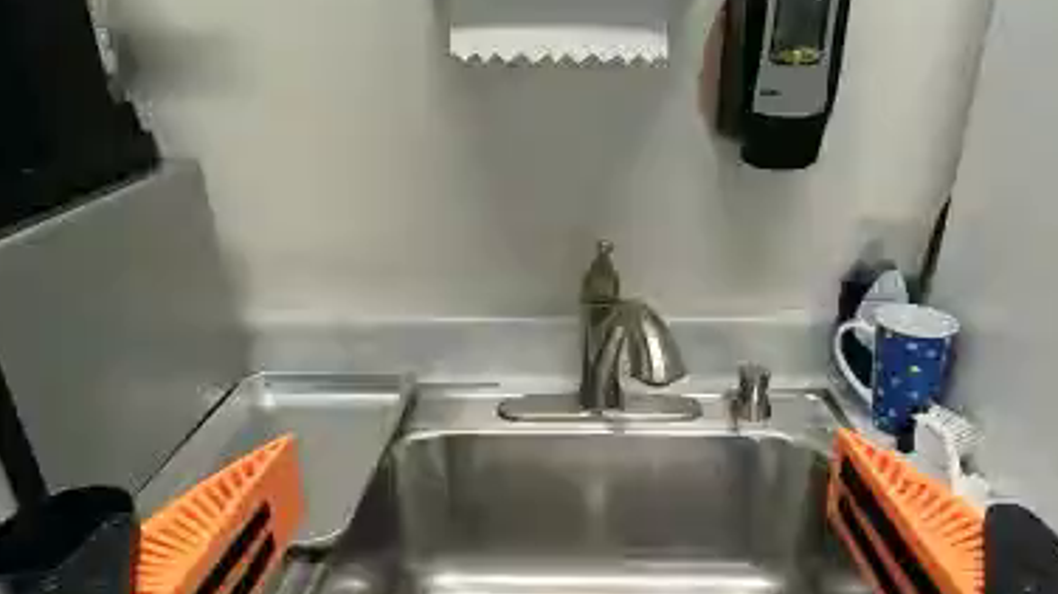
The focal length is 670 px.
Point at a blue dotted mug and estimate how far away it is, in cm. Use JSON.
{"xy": [913, 339], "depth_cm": 75.7}
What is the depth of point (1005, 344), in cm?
69.6
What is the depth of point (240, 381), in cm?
90.0
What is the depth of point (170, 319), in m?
0.743
